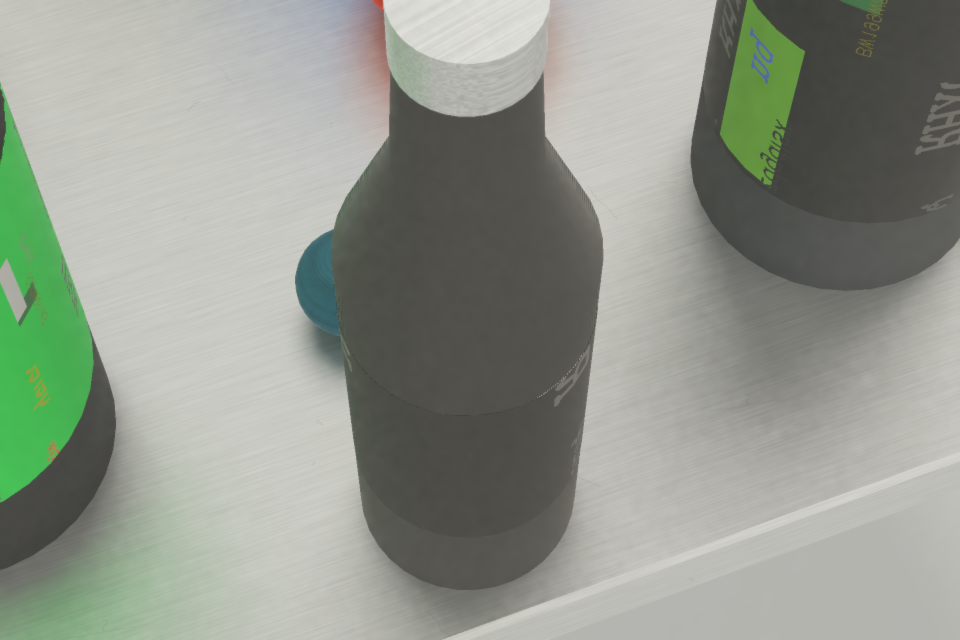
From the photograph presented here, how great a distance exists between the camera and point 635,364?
58.8cm

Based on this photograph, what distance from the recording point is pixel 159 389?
0.584 metres

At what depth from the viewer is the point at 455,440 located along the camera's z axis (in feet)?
1.530

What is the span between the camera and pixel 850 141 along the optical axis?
530 millimetres

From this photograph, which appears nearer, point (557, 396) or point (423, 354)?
point (423, 354)

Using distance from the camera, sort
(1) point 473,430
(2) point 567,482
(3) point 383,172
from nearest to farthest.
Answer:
(3) point 383,172
(1) point 473,430
(2) point 567,482

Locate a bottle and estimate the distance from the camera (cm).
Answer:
(467, 300), 42.0 cm

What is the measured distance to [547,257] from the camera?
0.421 m

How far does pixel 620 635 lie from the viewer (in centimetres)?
135.7

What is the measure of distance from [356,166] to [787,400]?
14.8 cm

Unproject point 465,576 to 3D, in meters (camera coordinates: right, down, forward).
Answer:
(-0.004, 0.069, 0.547)

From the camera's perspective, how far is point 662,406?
22.92 inches

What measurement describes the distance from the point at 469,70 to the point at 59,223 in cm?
27.8

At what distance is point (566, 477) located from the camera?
522 mm

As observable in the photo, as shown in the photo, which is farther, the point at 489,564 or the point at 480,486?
the point at 489,564

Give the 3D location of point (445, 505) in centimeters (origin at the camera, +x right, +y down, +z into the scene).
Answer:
(-0.9, 4.6, 50.3)

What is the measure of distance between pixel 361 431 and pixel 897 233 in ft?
0.562

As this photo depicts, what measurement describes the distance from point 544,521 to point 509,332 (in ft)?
0.381
